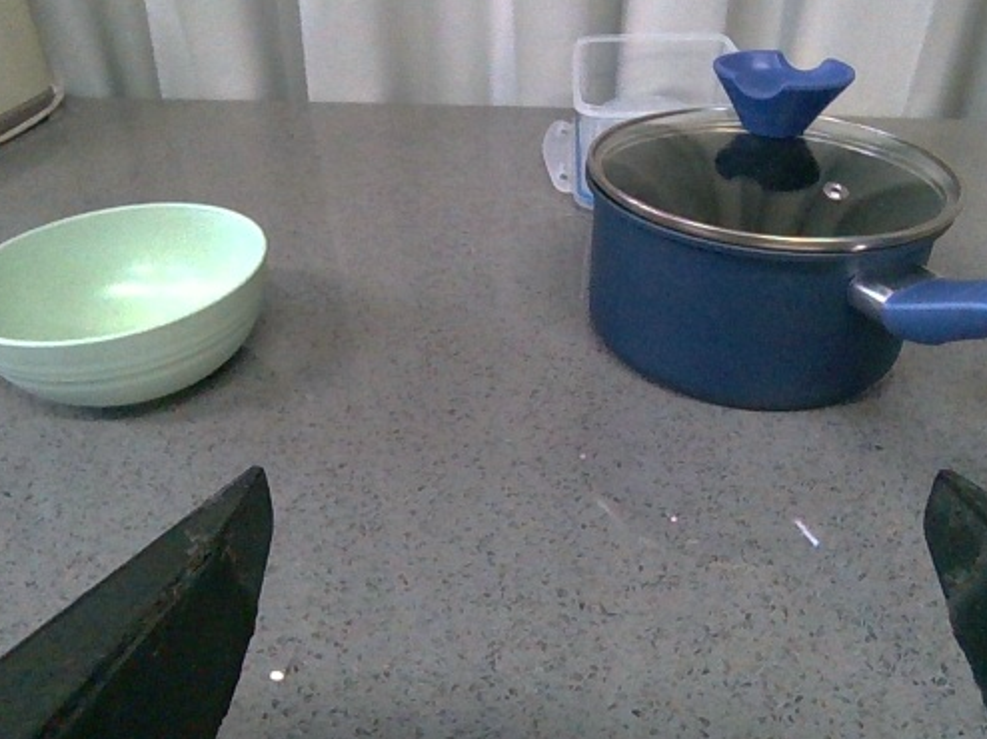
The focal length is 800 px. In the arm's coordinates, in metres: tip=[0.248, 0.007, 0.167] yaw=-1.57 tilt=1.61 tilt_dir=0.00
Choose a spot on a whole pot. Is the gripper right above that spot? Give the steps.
Whole pot: pixel (760, 280)
Going straight down, the gripper lands: below the image
Error right in the image ≈ 0.088 m
Error up in the image ≈ 0.214 m
Image right, in the arm's axes = (cos(yaw), sin(yaw)) = (cos(-1.57), sin(-1.57)) = (0.001, -1.000)
Image up, in the arm's axes = (-sin(yaw), cos(yaw)) = (1.000, 0.001)
Move = error right * image right + error up * image up = 0.088 * (0.001, -1.000) + 0.214 * (1.000, 0.001) = (0.214, -0.088) m
New position = tip + move = (0.248, 0.007) + (0.214, -0.088) = (0.462, -0.081) m
Length of the move = sqrt(0.214^2 + (-0.088)^2) = 0.231 m
Lined up (within 0.02 m)? 0.231 >= 0.02, so no
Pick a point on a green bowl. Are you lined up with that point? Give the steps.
Green bowl: pixel (114, 306)
Going straight down, the gripper lands: below the image
Error right in the image ≈ -0.223 m
Error up in the image ≈ 0.290 m
Image right, in the arm's axes = (cos(yaw), sin(yaw)) = (cos(-1.57), sin(-1.57)) = (0.001, -1.000)
Image up, in the arm's axes = (-sin(yaw), cos(yaw)) = (1.000, 0.001)
Move = error right * image right + error up * image up = -0.223 * (0.001, -1.000) + 0.290 * (1.000, 0.001) = (0.290, 0.223) m
New position = tip + move = (0.248, 0.007) + (0.290, 0.223) = (0.538, 0.230) m
Length of the move = sqrt(0.290^2 + 0.223^2) = 0.366 m
Lined up (within 0.02 m)? 0.366 >= 0.02, so no
